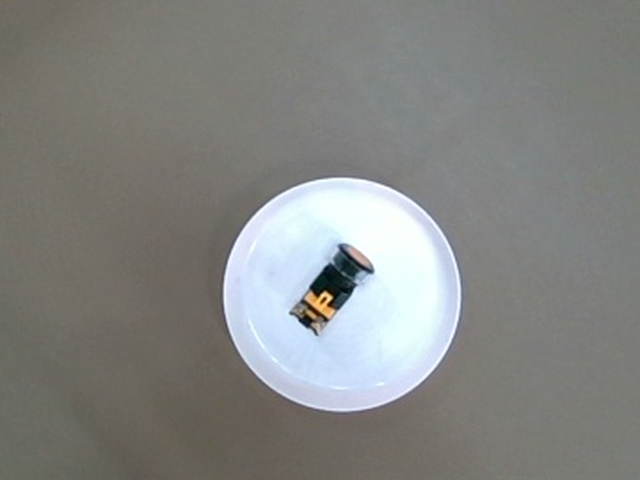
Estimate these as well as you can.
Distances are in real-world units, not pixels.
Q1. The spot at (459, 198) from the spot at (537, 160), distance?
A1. Roughly 6.6 centimetres

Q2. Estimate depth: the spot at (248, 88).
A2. Roughly 55.6 centimetres

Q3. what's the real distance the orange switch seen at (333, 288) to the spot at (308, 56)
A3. Roughly 18.5 centimetres

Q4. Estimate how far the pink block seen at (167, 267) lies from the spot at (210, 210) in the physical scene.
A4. I'd need a view that shows the pink block, and this one doesn't.

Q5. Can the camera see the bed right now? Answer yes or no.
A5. No

